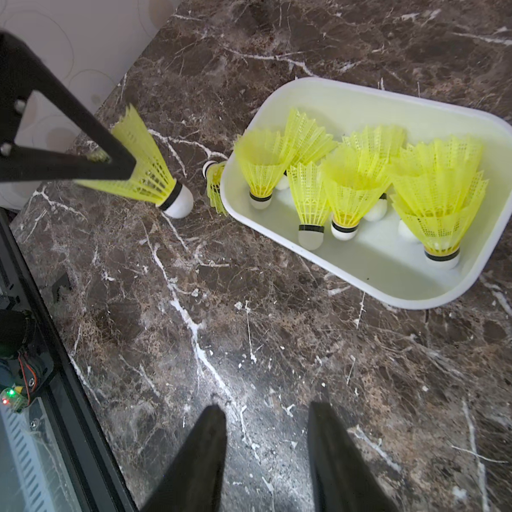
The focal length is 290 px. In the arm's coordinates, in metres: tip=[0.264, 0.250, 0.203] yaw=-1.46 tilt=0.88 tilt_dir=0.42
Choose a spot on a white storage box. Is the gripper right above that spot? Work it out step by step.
White storage box: at (377, 262)
Going straight down, the gripper lands at: (341, 388)
Gap right in the image ≈ 0.045 m
Gap up in the image ≈ 0.109 m
Image right, in the arm's axes = (cos(yaw), sin(yaw)) = (cos(-1.46), sin(-1.46)) = (0.111, -0.994)
Image up, in the arm's axes = (-sin(yaw), cos(yaw)) = (0.994, 0.111)
Move = gap right * image right + gap up * image up = 0.045 * (0.111, -0.994) + 0.109 * (0.994, 0.111) = (0.113, -0.033) m
Target = tip + move = (0.264, 0.250) + (0.113, -0.033) = (0.377, 0.217) m
Length of the move = sqrt(0.113^2 + (-0.033)^2) = 0.118 m
Lined up (within 0.02 m)? 0.118 >= 0.02, so no
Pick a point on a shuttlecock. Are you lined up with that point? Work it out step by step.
Shuttlecock: at (304, 173)
Going straight down, the gripper lands at: (341, 388)
Gap right in the image ≈ -0.013 m
Gap up in the image ≈ 0.184 m
Image right, in the arm's axes = (cos(yaw), sin(yaw)) = (cos(-1.46), sin(-1.46)) = (0.111, -0.994)
Image up, in the arm's axes = (-sin(yaw), cos(yaw)) = (0.994, 0.111)
Move = gap right * image right + gap up * image up = -0.013 * (0.111, -0.994) + 0.184 * (0.994, 0.111) = (0.181, 0.033) m
Target = tip + move = (0.264, 0.250) + (0.181, 0.033) = (0.445, 0.283) m
Length of the move = sqrt(0.181^2 + 0.033^2) = 0.184 m
Lined up (within 0.02 m)? 0.184 >= 0.02, so no
